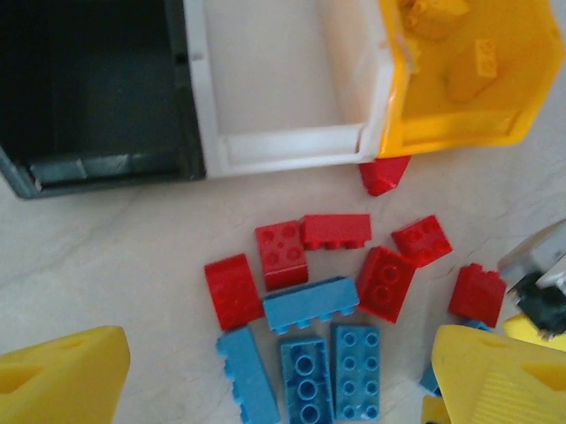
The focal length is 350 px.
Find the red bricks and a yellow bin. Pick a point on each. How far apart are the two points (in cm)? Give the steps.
Red bricks: pixel (336, 231), depth ≈ 24.3 cm
Yellow bin: pixel (460, 124), depth ≈ 24.9 cm
Gap in the image plane ≈ 11.9 cm
Depth gap = 24.9 − 24.3 = 0.6 cm
Total distance = √(gap in the image plane² + depth gap²) = √(11.9² + 0.6²) = 11.9 cm
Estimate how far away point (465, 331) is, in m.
0.083
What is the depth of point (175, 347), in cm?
24.9
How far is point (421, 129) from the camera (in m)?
0.244
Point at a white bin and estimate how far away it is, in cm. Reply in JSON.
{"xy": [283, 143], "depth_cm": 23.1}
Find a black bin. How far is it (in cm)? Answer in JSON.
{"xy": [88, 88], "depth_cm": 26.7}
